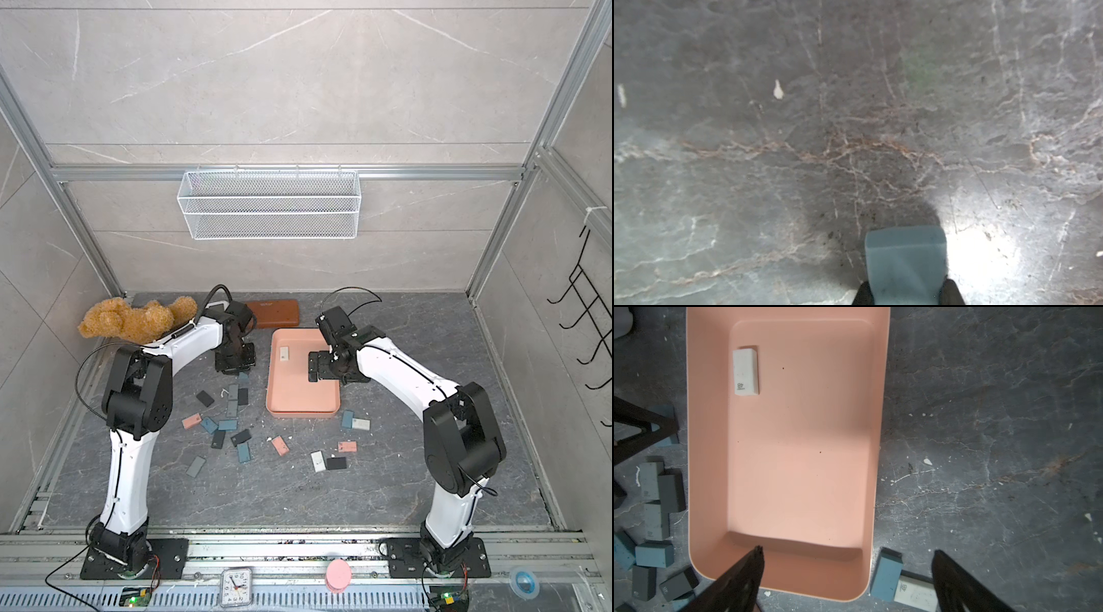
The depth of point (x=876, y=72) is 0.07m.
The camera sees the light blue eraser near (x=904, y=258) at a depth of 0.08m.
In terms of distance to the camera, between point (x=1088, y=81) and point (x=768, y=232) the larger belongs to point (x=768, y=232).
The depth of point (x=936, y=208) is 0.08m.
